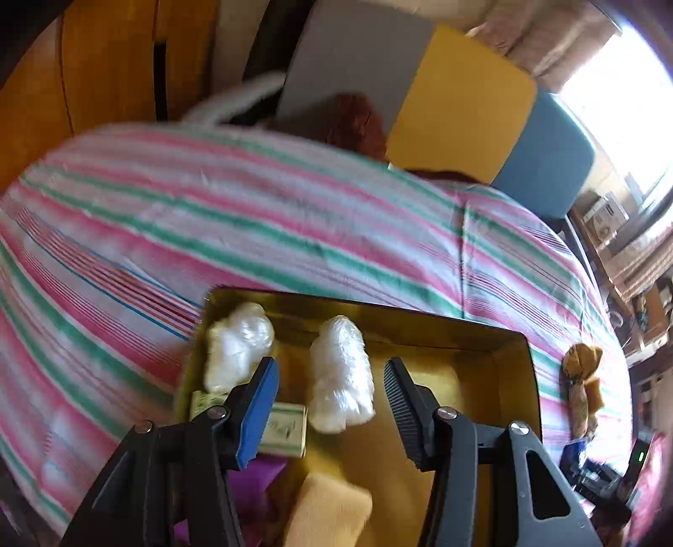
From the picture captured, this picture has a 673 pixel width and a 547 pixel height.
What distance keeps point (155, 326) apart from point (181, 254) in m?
0.073

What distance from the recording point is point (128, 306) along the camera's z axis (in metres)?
0.177

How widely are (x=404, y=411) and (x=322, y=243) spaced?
195 mm

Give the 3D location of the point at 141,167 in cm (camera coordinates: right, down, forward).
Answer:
(-26.8, -18.0, 26.1)

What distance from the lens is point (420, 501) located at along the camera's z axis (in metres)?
0.151

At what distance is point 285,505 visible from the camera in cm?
13.6

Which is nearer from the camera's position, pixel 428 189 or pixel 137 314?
pixel 137 314

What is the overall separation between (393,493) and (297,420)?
0.349ft

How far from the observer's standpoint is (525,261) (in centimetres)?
32.7

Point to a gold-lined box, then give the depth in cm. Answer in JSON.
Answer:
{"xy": [515, 366], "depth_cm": 19.2}

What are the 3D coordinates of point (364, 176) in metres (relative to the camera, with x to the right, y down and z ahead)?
(0.045, -0.158, 0.321)

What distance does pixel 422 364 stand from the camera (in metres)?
0.213

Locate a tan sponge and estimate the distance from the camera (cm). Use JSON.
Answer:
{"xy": [328, 511], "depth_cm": 9.1}

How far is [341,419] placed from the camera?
0.453ft

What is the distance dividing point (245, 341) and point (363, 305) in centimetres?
8.0

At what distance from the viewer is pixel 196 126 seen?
0.319 m

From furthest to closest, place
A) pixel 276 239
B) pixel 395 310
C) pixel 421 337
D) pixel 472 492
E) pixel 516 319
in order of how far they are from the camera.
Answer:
pixel 516 319, pixel 276 239, pixel 421 337, pixel 395 310, pixel 472 492

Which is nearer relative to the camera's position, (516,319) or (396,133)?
(516,319)

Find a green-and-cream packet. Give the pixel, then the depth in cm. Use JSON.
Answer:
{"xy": [286, 429], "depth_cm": 13.3}

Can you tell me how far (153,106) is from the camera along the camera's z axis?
59.2 centimetres
